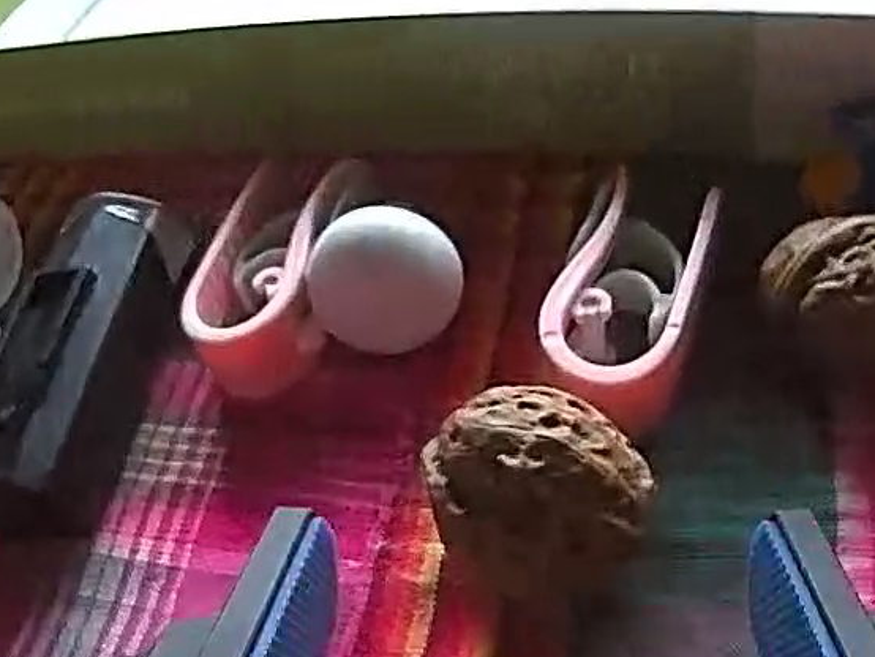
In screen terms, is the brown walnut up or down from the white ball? down
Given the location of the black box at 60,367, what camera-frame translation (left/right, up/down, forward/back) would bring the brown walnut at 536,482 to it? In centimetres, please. left by 8.0, then up by 1.0, then forward by 3.4
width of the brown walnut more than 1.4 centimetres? Yep.
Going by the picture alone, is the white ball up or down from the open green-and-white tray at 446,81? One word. down
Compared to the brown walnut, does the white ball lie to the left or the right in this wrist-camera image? left
